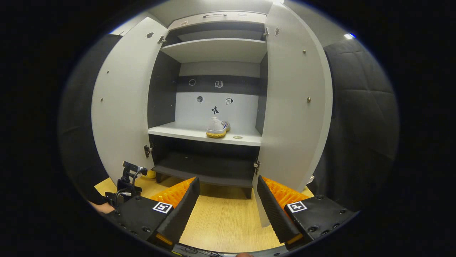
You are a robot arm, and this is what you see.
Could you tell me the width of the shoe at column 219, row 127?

6.8 centimeters

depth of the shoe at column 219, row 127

37.7 centimeters

